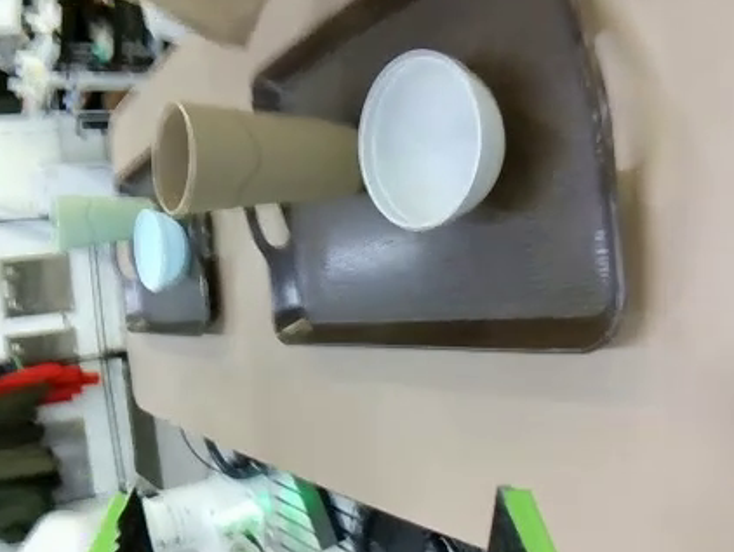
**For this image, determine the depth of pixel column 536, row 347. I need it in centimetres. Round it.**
37 cm

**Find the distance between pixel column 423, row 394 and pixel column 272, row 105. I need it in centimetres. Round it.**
33 cm

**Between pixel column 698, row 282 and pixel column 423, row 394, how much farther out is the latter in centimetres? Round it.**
19 cm

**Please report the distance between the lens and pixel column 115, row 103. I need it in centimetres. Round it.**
357 cm

